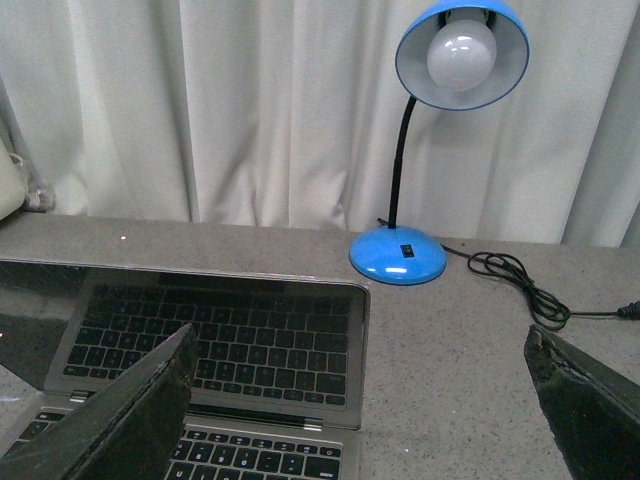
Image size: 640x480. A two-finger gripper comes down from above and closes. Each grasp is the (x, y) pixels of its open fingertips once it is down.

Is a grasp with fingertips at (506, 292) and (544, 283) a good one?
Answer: Yes

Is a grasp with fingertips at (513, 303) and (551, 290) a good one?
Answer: Yes

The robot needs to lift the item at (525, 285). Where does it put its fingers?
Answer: [[514, 292], [538, 285]]

